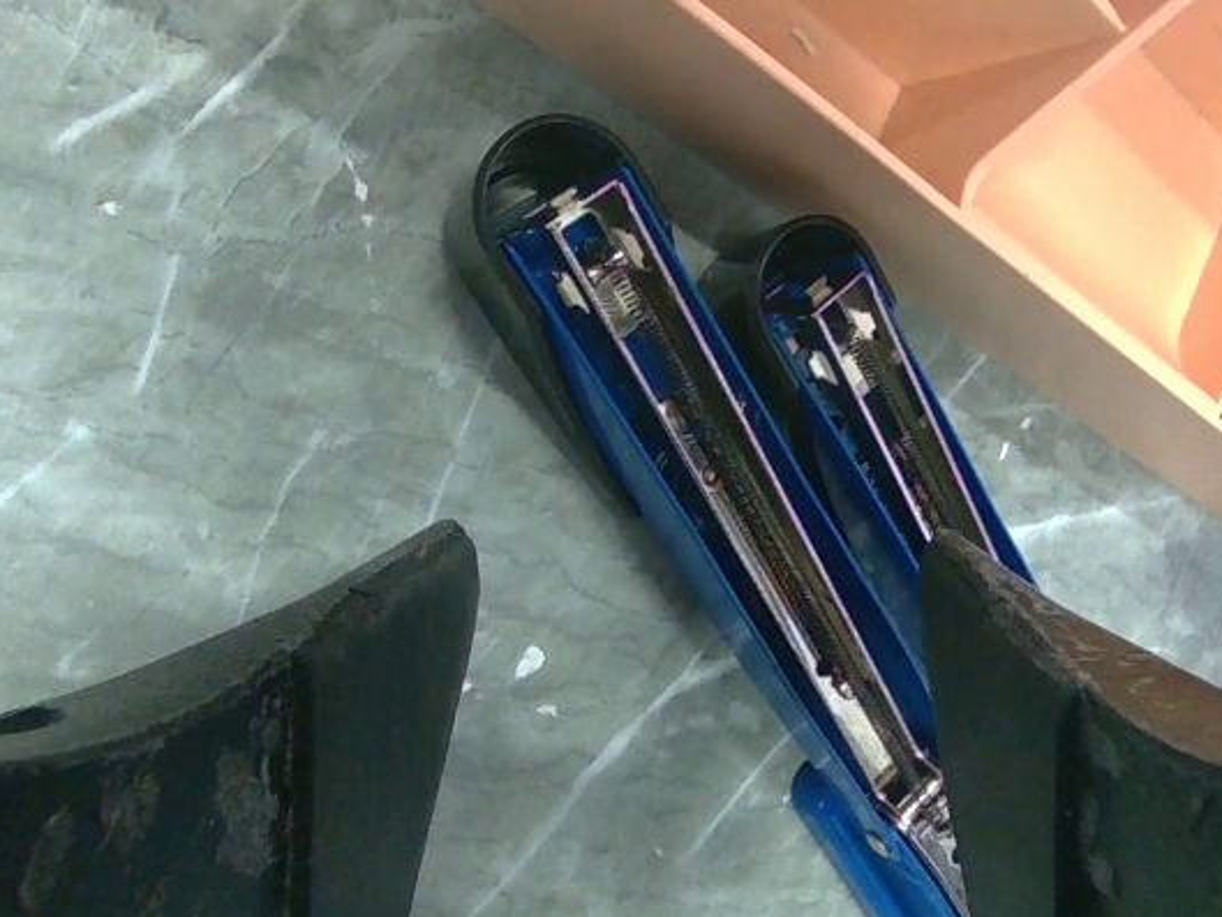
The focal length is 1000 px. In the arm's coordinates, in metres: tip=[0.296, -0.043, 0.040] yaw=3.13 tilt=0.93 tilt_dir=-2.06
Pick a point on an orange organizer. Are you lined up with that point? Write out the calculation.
Orange organizer: at (1188, 112)
Going straight down, the gripper lands at: (633, 525)
Gap right in the image ≈ 0.117 m
Gap up in the image ≈ 0.079 m
Image right, in the arm's axes = (cos(yaw), sin(yaw)) = (cos(3.13), sin(3.13)) = (-1.000, 0.012)
Image up, in the arm's axes = (-sin(yaw), cos(yaw)) = (-0.012, -1.000)
Move = gap right × image right + gap up × image up = 0.117 × (-1.000, 0.012) + 0.079 × (-0.012, -1.000) = (-0.118, -0.078) m
Target = tip + move = (0.296, -0.043) + (-0.118, -0.078) = (0.178, -0.121) m
Distance to move = √((-0.118)² + (-0.078)²) = 0.141 m
Lined up (within 0.02 m)? 0.141 ≥ 0.02, so no
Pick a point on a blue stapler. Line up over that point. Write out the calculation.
Blue stapler: at (781, 476)
Going straight down, the gripper lands at: (633, 525)
Gap right in the image ≈ 0.023 m
Gap up in the image ≈ 0.008 m
Image right, in the arm's axes = (cos(yaw), sin(yaw)) = (cos(3.13), sin(3.13)) = (-1.000, 0.012)
Image up, in the arm's axes = (-sin(yaw), cos(yaw)) = (-0.012, -1.000)
Move = gap right × image right + gap up × image up = 0.023 × (-1.000, 0.012) + 0.008 × (-0.012, -1.000) = (-0.023, -0.008) m
Target = tip + move = (0.296, -0.043) + (-0.023, -0.008) = (0.273, -0.051) m
Distance to move = √((-0.023)² + (-0.008)²) = 0.024 m
Lined up to begin with (within 0.02 m)? 0.024 ≥ 0.02, so no
